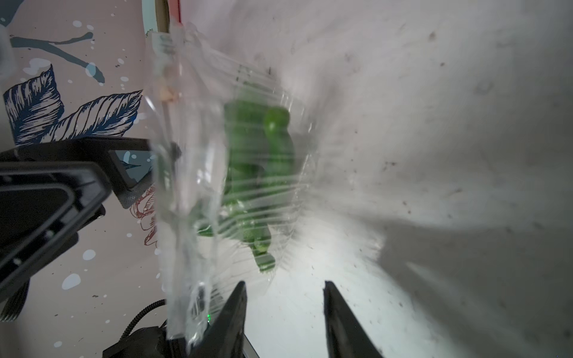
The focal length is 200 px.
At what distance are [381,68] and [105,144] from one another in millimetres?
217

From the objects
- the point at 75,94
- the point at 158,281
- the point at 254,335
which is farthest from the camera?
the point at 158,281

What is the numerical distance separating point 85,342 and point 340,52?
2.588 feet

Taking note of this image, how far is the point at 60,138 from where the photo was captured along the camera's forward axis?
44.3 centimetres

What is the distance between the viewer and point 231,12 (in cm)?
18.2

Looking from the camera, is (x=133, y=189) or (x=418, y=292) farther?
(x=133, y=189)

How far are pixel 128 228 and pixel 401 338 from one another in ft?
2.088

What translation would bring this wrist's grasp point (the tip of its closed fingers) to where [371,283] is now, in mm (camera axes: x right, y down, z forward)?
(46, 2, 12)

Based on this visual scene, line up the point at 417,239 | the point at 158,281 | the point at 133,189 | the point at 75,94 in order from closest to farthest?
1. the point at 417,239
2. the point at 133,189
3. the point at 75,94
4. the point at 158,281

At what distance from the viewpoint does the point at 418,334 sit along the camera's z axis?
91 millimetres

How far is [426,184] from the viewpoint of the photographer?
7.9 centimetres

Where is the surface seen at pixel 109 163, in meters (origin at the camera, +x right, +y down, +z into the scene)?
(-0.156, -0.011, 0.179)

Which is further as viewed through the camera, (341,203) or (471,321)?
(341,203)

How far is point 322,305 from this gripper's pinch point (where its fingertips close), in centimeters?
6.1

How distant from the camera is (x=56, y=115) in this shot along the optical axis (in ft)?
1.431

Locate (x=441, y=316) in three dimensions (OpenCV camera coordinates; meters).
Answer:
(0.065, 0.054, 0.083)

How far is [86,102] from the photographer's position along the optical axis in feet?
1.515

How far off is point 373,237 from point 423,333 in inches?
1.65

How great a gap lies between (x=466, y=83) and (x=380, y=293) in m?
0.093

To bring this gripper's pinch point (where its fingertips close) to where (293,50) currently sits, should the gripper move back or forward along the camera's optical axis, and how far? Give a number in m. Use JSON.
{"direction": "forward", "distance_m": 0.029}

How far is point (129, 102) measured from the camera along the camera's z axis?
508 millimetres

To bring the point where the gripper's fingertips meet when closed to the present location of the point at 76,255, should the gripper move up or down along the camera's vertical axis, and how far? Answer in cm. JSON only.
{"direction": "down", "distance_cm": 12.2}

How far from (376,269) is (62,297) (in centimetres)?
70.2

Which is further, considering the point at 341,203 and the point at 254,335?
the point at 254,335

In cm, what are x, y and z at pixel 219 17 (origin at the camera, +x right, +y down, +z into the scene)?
(-6.5, -15.1, 20.3)

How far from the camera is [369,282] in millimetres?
108

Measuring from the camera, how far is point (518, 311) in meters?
0.064
